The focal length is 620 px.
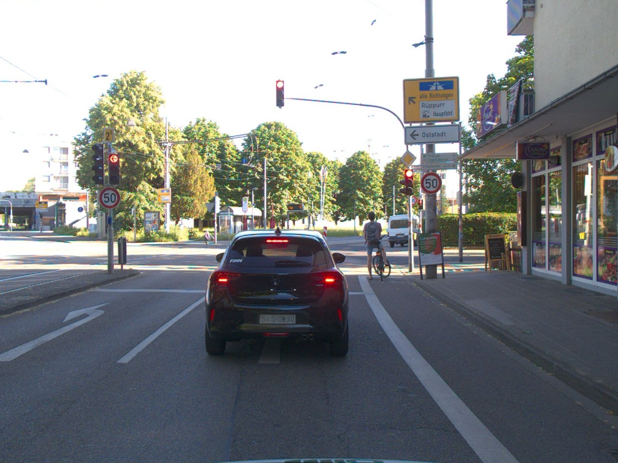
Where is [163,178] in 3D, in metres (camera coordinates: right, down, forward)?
(-14.69, -5.10, 62.59)

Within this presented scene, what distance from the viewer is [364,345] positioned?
7.43m

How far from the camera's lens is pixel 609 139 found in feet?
39.0

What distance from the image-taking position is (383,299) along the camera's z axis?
12979 millimetres

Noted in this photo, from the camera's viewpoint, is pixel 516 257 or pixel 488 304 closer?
pixel 488 304

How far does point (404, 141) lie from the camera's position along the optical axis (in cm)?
1720

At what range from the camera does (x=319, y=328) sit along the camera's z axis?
6.89 m

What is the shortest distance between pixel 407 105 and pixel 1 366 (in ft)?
44.1

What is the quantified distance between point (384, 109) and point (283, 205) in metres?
58.7

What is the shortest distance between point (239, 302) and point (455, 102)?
40.3 ft

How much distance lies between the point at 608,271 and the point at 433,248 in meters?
25.8

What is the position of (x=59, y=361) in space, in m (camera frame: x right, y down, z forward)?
(-2.76, 1.38, 6.88)

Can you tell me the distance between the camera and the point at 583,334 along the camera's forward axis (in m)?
7.89

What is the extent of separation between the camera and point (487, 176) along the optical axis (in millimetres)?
40428

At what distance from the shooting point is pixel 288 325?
687 cm

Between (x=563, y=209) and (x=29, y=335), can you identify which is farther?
(x=563, y=209)

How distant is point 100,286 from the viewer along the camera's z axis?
579 inches

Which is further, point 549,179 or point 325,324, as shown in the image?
point 549,179

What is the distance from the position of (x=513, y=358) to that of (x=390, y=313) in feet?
11.6

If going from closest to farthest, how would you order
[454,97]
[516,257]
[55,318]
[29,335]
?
[29,335] → [55,318] → [454,97] → [516,257]

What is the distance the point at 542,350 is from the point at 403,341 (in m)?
1.80

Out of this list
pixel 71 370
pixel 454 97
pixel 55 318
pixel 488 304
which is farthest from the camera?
pixel 454 97

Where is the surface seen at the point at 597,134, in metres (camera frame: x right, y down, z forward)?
(5.71, -1.84, 12.41)
